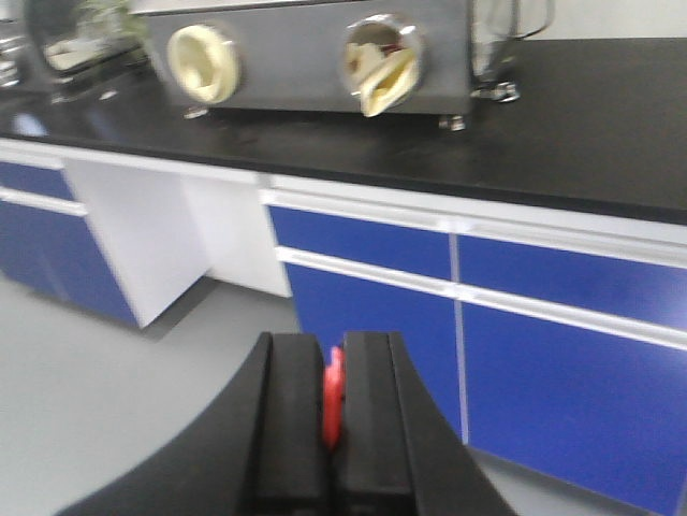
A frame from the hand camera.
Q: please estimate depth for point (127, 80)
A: 62.0 in
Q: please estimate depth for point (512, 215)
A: 30.4 in
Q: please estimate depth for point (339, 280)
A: 41.6 in
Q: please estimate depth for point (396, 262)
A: 37.6 in
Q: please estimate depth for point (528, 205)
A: 29.2 in
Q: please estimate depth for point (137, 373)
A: 64.0 in
